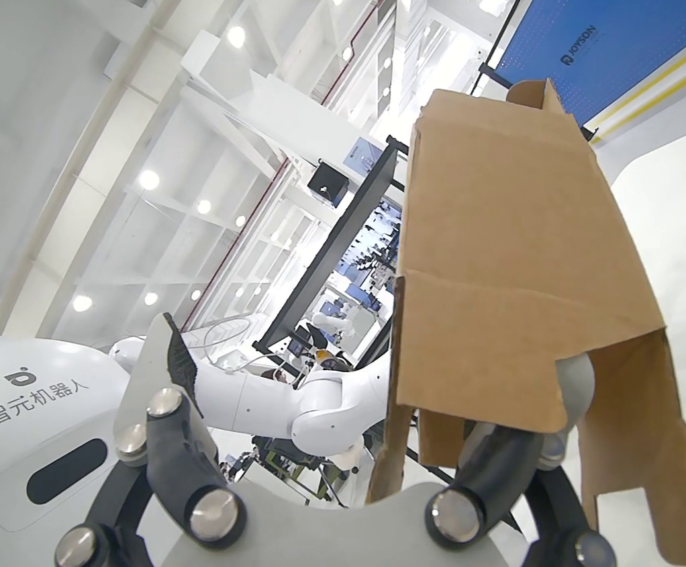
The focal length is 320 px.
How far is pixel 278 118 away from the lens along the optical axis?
3.81 m

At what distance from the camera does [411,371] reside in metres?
0.08

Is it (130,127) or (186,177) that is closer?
(130,127)

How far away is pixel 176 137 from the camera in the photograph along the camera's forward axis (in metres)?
3.78

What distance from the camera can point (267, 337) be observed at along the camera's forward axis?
3.156 feet

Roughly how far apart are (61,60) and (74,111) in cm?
45.2

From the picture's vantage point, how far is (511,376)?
77 mm

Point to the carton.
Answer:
(507, 248)

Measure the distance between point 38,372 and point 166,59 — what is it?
377.5 cm

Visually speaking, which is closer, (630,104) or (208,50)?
(630,104)

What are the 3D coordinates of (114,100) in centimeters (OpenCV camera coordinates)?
(-214.4, -169.6, 297.3)

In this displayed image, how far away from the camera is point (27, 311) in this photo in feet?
10.84

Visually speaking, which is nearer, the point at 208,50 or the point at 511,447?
the point at 511,447

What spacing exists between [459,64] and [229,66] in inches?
135.03

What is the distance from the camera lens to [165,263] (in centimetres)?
474.3

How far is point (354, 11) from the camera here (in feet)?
14.97

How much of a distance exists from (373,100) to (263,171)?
90.60 inches

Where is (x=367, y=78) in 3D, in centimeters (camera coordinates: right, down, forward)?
(39.9, -338.2, 529.1)
